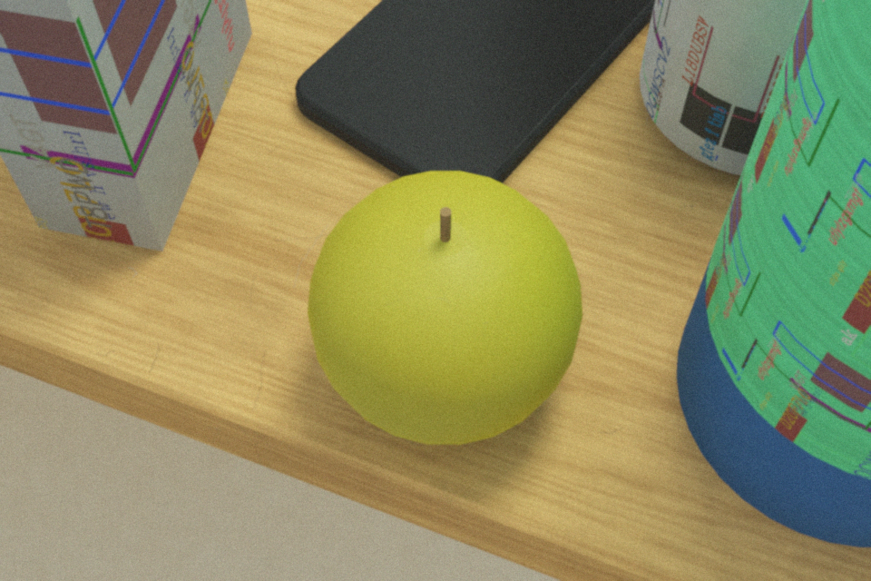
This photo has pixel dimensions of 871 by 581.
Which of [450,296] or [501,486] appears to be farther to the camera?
[501,486]

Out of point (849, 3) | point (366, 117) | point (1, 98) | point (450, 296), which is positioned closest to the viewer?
point (849, 3)

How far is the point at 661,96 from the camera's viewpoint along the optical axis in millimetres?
333

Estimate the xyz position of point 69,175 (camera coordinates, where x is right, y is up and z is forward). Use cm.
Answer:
(-9.7, 3.0, 30.3)

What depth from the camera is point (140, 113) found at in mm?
293

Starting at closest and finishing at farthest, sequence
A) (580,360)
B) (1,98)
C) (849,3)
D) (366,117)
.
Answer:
(849,3)
(1,98)
(580,360)
(366,117)

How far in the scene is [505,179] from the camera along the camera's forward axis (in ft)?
1.110

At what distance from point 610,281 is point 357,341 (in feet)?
0.311

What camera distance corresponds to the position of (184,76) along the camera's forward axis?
31.9 centimetres

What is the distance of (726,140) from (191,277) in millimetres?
156

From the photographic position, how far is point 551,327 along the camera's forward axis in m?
0.260

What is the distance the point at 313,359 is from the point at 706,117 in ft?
0.422

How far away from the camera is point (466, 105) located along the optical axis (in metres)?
0.345

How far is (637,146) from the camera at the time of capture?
347mm

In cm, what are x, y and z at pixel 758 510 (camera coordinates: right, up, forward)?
(8.1, -5.5, 28.7)

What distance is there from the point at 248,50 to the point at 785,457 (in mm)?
210

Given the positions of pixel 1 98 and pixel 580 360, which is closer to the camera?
pixel 1 98

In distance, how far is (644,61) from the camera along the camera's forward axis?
1.129 feet

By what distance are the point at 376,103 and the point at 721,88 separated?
0.334 feet

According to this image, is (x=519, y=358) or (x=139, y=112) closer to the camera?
(x=519, y=358)

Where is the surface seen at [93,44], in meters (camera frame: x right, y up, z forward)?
(-0.078, 0.056, 0.260)

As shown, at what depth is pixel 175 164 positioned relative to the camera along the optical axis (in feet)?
1.064

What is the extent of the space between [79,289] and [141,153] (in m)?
0.048
